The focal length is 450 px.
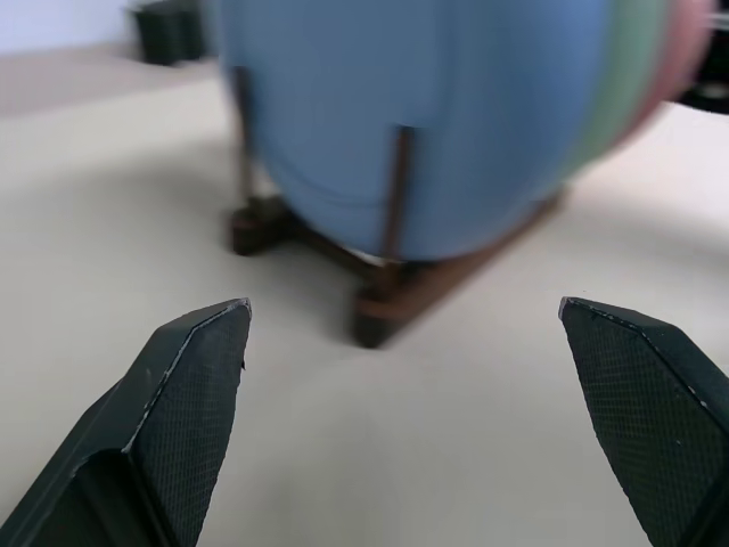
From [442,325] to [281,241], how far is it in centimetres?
10.6

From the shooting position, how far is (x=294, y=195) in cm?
22.8

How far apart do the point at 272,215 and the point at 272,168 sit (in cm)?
3.3

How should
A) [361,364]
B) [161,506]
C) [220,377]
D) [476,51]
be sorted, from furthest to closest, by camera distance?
[361,364], [476,51], [220,377], [161,506]

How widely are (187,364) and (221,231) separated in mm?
212

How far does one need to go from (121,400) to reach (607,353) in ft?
0.271

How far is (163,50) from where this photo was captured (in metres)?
0.520

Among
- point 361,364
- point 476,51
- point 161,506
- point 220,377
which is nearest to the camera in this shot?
point 161,506

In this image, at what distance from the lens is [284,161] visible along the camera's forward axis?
221 millimetres

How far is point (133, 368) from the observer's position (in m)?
0.067

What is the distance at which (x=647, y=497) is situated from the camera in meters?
0.072

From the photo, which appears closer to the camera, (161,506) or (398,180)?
(161,506)

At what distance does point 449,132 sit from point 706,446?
4.85 inches

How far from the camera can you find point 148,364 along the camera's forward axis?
0.067m

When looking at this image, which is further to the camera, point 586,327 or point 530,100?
point 530,100

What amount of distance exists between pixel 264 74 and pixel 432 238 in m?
0.106

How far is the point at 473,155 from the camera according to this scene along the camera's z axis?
0.159 metres

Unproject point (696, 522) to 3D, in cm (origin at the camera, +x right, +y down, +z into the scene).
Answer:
(4.6, 3.4, 6.2)

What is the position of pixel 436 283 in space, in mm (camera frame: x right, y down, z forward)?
(36, 4, 227)

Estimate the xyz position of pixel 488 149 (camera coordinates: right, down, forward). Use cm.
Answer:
(4.2, -4.3, 15.6)

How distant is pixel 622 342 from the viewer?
0.261 ft

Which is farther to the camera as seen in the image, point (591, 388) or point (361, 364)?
point (361, 364)

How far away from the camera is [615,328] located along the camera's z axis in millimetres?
82
